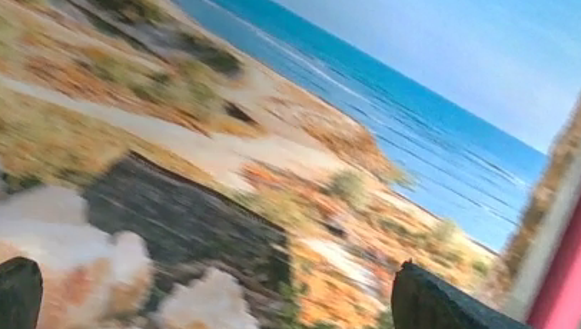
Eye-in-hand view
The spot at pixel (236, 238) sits 9 inches from the camera.
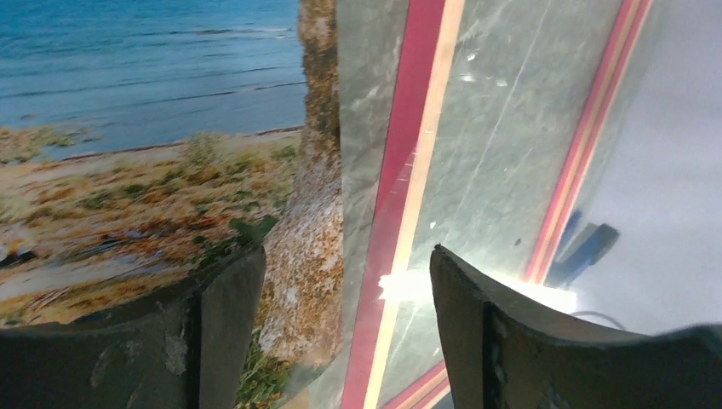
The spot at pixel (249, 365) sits 7 inches from the camera.
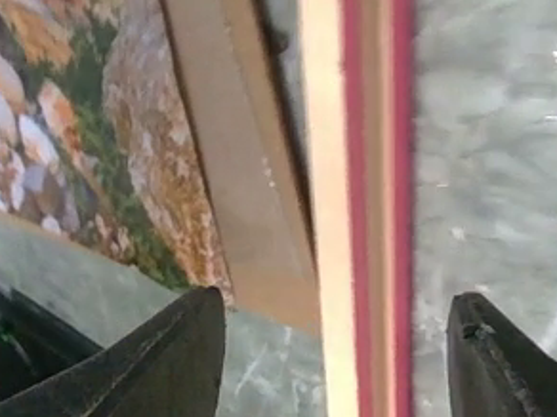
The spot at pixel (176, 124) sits 12 inches from the camera.
